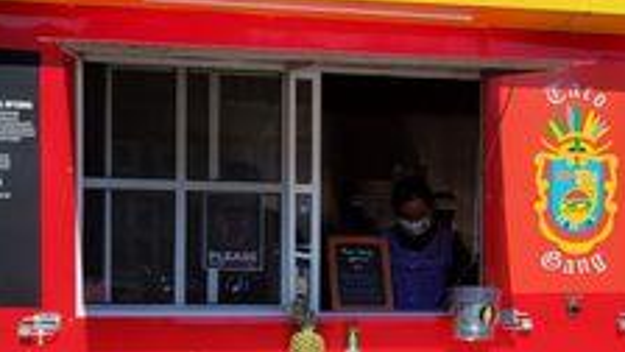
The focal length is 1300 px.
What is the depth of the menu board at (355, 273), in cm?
568.0
